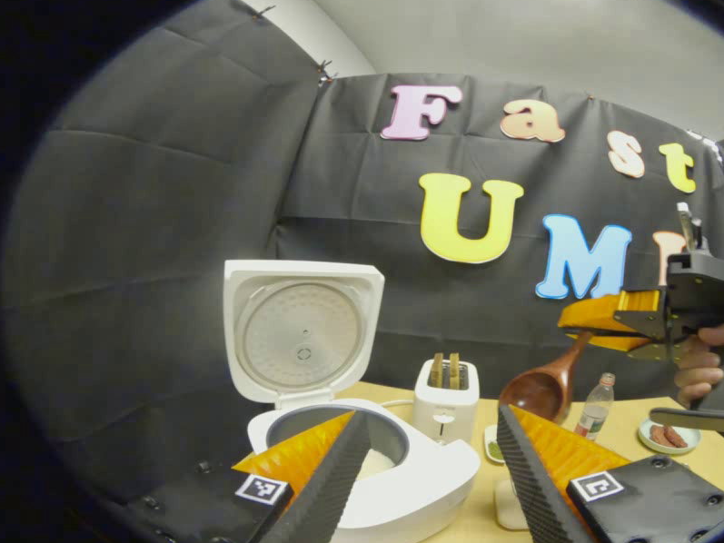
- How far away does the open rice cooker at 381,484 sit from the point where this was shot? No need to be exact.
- Around 10 inches.
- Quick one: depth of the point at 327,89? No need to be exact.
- Around 45 inches.
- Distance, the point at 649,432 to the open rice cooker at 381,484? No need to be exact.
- Around 30 inches.
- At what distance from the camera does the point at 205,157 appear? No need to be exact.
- Around 31 inches.
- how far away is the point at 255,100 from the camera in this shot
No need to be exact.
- Around 35 inches.
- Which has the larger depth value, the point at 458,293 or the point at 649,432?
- The point at 458,293.
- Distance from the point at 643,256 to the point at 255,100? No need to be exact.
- Around 64 inches.
